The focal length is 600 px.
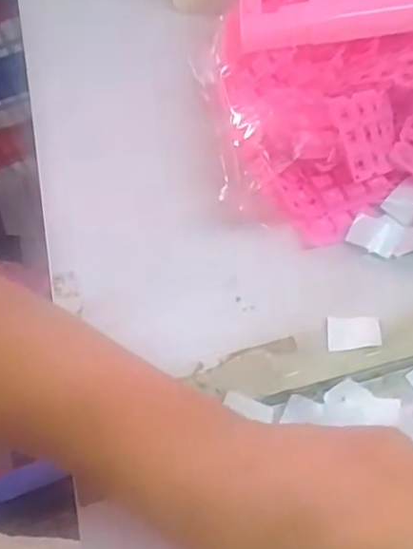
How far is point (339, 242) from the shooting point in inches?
14.35

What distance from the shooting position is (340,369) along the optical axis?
0.327 metres

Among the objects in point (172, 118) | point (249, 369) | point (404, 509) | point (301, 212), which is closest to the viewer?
point (404, 509)

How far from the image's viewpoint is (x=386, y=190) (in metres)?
0.371

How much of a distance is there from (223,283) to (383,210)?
0.364 ft

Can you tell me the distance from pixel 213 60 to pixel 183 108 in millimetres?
43

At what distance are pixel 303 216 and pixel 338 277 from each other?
0.151 feet

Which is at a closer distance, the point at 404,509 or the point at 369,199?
the point at 404,509

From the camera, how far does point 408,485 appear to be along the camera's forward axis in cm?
18.6

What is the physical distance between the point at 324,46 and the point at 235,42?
5.8cm

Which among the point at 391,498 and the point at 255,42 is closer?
the point at 391,498

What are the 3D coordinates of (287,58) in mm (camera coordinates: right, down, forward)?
(52, -139, 384)

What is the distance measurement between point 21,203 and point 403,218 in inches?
45.41

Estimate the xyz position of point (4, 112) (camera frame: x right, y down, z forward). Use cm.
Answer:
(-38.1, -30.7, 116.6)

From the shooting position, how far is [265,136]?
345mm

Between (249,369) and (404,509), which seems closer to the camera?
(404,509)

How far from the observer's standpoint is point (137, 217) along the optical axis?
16.16 inches

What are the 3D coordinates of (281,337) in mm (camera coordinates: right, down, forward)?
(43, 36, 342)

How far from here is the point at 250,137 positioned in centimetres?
35.0

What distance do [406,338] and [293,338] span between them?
0.064m

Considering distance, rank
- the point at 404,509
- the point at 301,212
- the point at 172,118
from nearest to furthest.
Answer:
the point at 404,509, the point at 301,212, the point at 172,118

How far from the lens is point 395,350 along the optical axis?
0.329 metres

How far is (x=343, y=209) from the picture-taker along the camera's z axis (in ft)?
1.205
